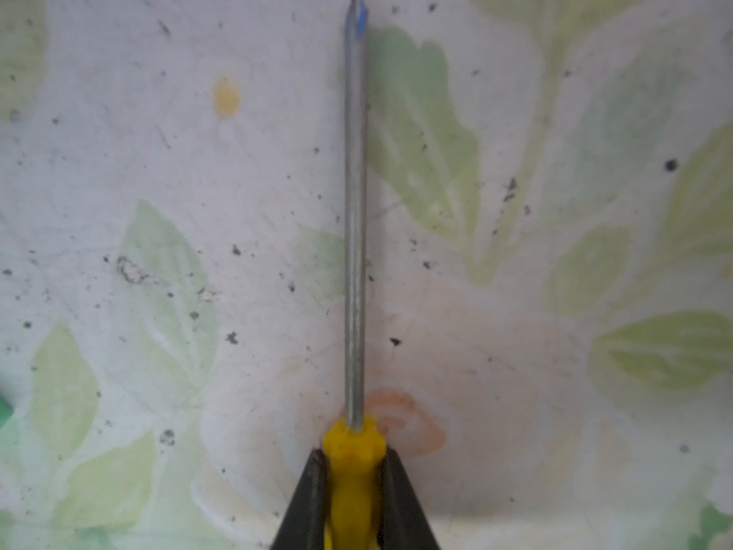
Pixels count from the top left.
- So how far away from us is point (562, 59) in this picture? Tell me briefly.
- About 7.4 centimetres.
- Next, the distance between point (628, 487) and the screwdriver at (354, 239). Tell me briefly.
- approx 10.9 centimetres
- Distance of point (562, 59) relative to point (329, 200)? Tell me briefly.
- Roughly 6.1 centimetres in a straight line.
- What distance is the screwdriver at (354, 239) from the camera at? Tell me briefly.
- 7.9 centimetres from the camera.
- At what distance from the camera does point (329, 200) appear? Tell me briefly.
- Somewhere near 8.0 centimetres.
